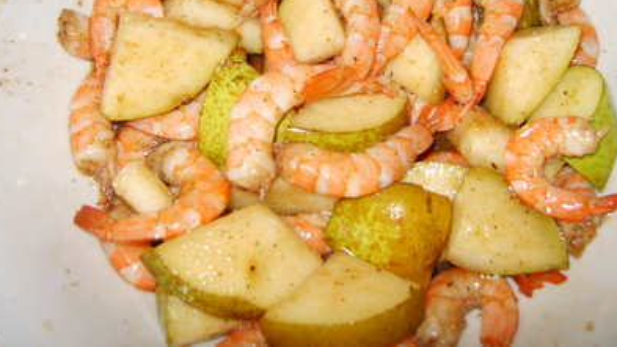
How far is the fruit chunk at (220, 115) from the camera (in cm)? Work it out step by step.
Endpoints: (242, 50), (204, 155)
Actual size ≈ 4.3 cm
Size in pixels = √((242 - 204)² + (155 - 50)²) = 112 px
Focal length ≈ 710 px
Distance = focal length · actual size / size in pixels = 710 · 4.3 / 112 = 27.3 cm
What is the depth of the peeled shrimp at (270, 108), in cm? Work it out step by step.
Endpoints: (294, 64), (232, 184)
Actual size ≈ 4.9 cm
Size in pixels = √((294 - 232)² + (184 - 64)²) = 135 px
Distance = focal length · actual size / size in pixels = 710 · 4.9 / 135 = 25.8 cm
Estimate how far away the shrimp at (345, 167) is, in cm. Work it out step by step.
Endpoints: (277, 165), (433, 141)
Actual size ≈ 5.6 cm
Size in pixels = √((433 - 277)² + (165 - 141)²) = 158 px
Distance = focal length · actual size / size in pixels = 710 · 5.6 / 158 = 25.2 cm
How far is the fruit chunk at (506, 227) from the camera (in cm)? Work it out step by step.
Endpoints: (444, 252), (567, 252)
Actual size ≈ 4.4 cm
Size in pixels = 567 - 444 = 123 px
Distance = focal length · actual size / size in pixels = 710 · 4.4 / 123 = 25.4 cm
